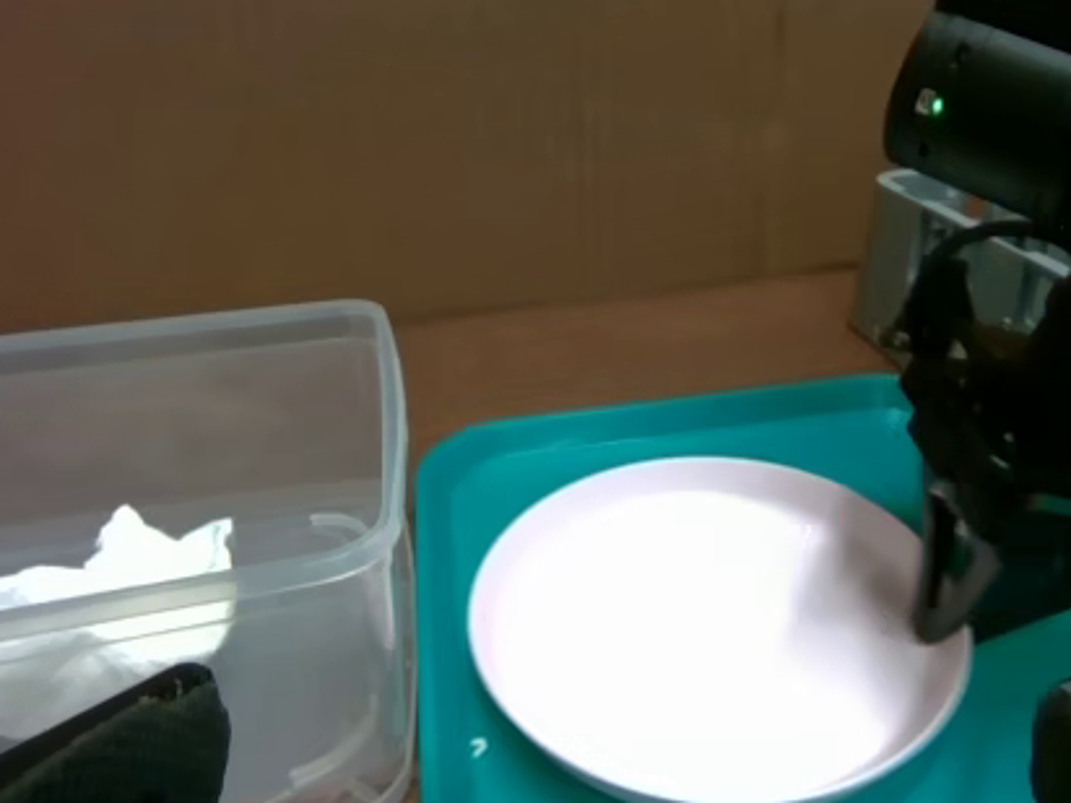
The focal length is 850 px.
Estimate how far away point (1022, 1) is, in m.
0.232
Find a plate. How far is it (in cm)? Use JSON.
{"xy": [703, 658], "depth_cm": 31.9}
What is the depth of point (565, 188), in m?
0.591
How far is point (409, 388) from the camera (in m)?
0.522
